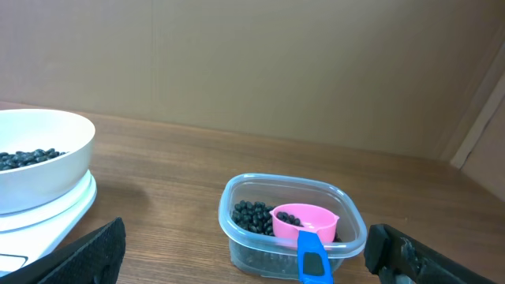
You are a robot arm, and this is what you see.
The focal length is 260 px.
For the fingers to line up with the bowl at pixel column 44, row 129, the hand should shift 29 centimetres left.
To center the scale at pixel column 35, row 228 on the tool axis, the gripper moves 23 centimetres left and 13 centimetres down.
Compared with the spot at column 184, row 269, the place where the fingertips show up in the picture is higher.
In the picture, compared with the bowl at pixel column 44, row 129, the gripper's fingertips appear lower.
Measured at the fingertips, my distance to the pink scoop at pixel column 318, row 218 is 24 centimetres.
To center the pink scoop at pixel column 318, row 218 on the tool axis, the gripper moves 8 centimetres right and 14 centimetres down.
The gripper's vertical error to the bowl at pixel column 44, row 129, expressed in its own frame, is 6 centimetres down.
